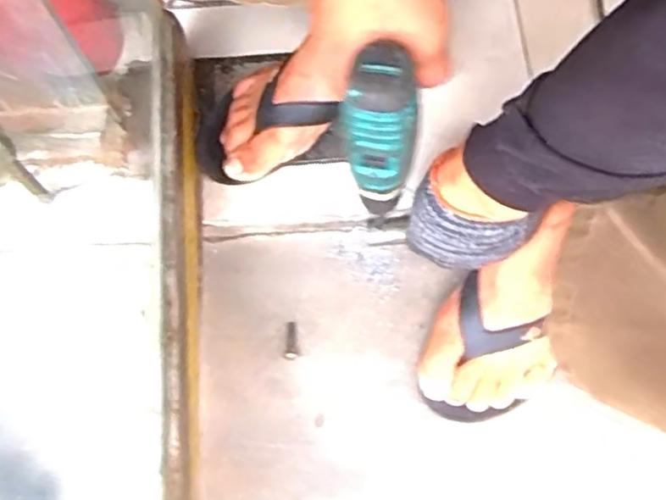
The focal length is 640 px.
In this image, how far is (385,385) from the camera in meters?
0.59

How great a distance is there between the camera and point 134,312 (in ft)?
2.07

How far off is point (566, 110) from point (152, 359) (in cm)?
45.7

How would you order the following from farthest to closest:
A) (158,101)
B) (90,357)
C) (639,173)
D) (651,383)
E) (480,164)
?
(90,357), (158,101), (480,164), (651,383), (639,173)

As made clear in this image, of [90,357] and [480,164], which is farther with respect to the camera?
[90,357]

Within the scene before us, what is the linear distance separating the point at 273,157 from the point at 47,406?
0.32 metres

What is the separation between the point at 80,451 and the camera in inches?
23.52

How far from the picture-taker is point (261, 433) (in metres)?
0.58

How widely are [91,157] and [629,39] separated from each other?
1.690ft

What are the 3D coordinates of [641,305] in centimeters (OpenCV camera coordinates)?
(19.2, 3.5, 39.6)

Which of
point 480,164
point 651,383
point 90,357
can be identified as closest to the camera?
point 651,383

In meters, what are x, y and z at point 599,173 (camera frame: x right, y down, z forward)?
(0.140, -0.040, 0.335)

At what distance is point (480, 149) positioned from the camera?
1.364ft

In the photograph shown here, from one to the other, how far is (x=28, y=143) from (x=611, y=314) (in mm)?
538

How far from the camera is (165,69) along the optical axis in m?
0.57

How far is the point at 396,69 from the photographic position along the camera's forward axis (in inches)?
14.36

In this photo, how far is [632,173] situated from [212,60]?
0.48 meters

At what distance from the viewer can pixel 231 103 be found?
622mm

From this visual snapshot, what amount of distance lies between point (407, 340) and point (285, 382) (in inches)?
4.83

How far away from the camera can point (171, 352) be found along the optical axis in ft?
1.59

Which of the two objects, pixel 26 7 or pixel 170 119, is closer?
pixel 26 7

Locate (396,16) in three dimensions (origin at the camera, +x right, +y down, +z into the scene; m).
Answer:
(0.037, -0.136, 0.370)

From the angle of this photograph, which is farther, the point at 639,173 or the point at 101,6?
the point at 101,6
